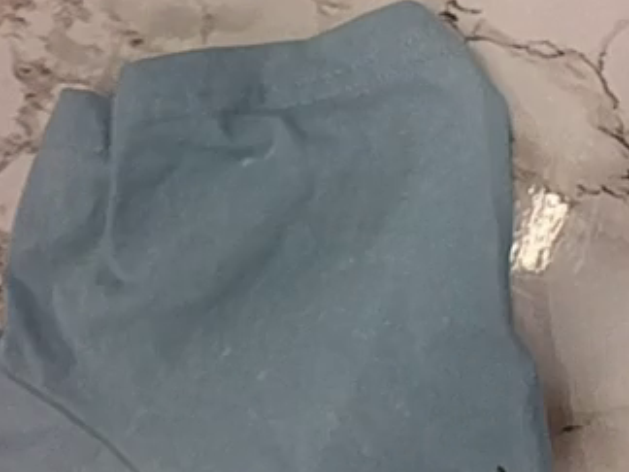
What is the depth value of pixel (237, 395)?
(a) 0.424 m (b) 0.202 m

b

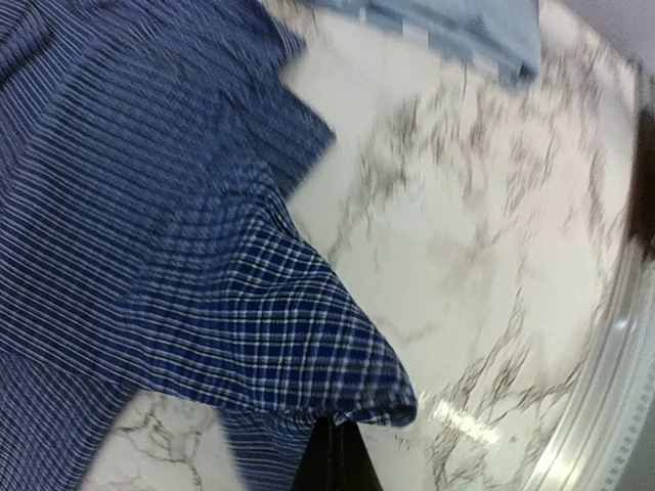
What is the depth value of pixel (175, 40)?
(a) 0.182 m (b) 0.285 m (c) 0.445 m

a

